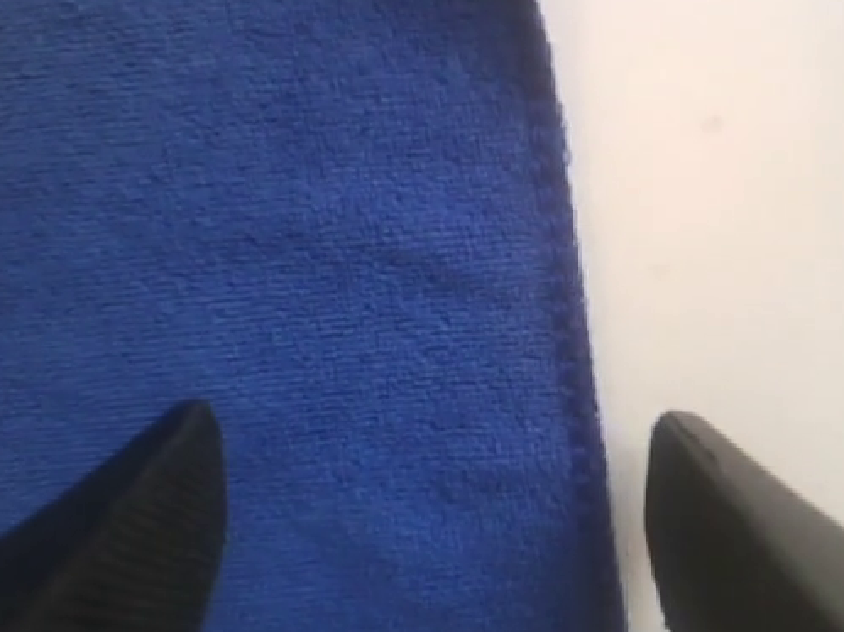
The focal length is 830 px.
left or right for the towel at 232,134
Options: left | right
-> left
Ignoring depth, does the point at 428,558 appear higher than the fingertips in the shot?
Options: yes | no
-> no
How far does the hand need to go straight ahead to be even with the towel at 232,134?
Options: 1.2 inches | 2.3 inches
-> 1.2 inches
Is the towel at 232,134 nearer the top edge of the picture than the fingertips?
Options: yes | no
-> yes
